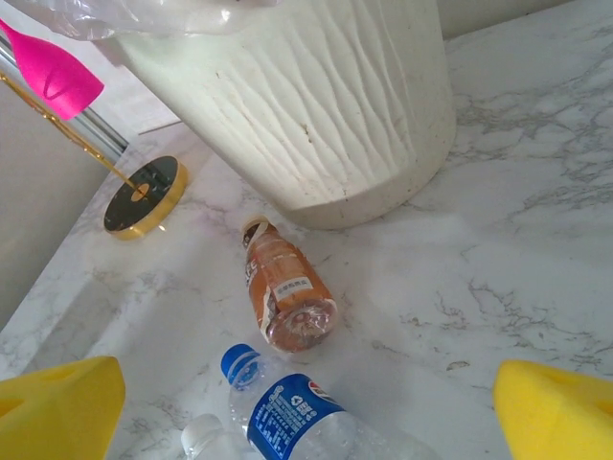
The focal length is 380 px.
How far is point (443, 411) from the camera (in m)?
0.24
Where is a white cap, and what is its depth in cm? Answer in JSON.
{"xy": [203, 425], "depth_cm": 26.7}
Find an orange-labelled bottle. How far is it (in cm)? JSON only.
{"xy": [297, 311], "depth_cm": 27.0}
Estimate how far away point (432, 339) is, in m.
0.27
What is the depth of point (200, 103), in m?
0.25
